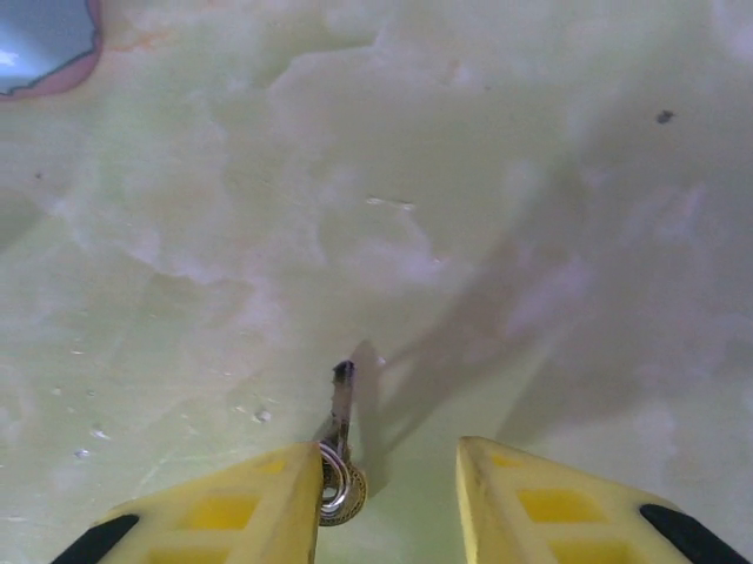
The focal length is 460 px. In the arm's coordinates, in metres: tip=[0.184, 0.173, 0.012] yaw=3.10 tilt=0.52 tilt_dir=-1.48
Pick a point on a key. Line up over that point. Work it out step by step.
Key: pixel (342, 405)
Where the gripper would land: (390, 453)
Error right in the image ≈ -0.009 m
Error up in the image ≈ 0.011 m
Image right, in the arm's axes = (cos(yaw), sin(yaw)) = (cos(3.10), sin(3.10)) = (-0.999, 0.042)
Image up, in the arm's axes = (-sin(yaw), cos(yaw)) = (-0.042, -0.999)
Move = error right × image right + error up × image up = -0.009 × (-0.999, 0.042) + 0.011 × (-0.042, -0.999) = (0.009, -0.011) m
Target = tip + move = (0.184, 0.173) + (0.009, -0.011) = (0.193, 0.162) m
Length of the move = √(0.009² + (-0.011)²) = 0.014 m
Lined up already (within 0.02 m)? 0.014 < 0.02, so yes
